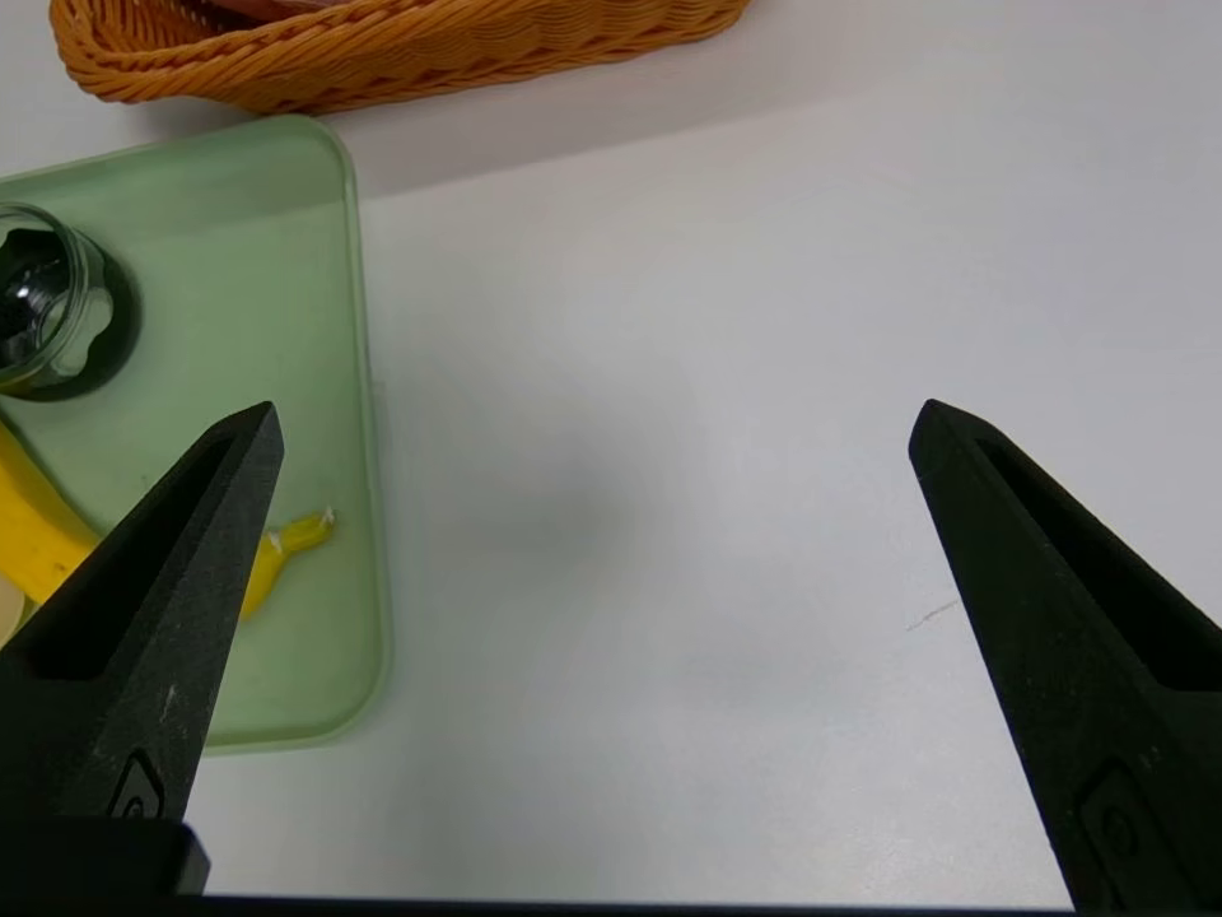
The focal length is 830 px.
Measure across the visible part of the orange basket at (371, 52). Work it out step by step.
Actual size: about 22.2 cm
Edges: (61, 57), (632, 57)
Size in pixels = 632 - 61 = 571 px
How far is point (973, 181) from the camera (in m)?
0.321
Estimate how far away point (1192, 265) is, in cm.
30.1
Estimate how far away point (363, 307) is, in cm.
35.4
